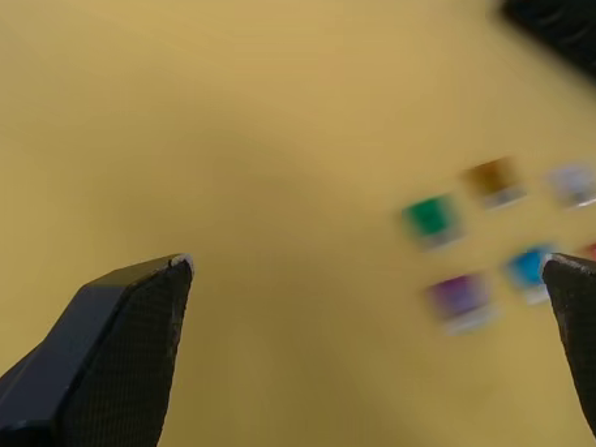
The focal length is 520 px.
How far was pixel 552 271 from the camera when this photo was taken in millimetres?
96

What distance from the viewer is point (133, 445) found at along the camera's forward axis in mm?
74

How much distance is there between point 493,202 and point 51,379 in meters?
0.178

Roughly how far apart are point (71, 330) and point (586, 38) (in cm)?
24.9

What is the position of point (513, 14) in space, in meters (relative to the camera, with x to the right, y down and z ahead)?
(0.103, -0.100, 0.241)

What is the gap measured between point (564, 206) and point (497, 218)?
3.0cm

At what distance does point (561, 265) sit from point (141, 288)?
74 millimetres

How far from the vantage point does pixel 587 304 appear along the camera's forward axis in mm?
85

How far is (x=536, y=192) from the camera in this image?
0.204 meters

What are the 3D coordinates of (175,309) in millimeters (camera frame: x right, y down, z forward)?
(-23, 16, 96)

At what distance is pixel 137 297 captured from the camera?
7.5 cm

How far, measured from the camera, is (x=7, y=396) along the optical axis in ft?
0.194

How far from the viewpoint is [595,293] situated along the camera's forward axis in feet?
0.269

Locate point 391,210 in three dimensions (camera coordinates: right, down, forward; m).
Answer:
(0.036, -0.005, 0.194)

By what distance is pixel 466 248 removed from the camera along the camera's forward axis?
19.0cm

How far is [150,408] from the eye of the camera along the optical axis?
3.19 inches

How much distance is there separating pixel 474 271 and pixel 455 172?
0.143 feet
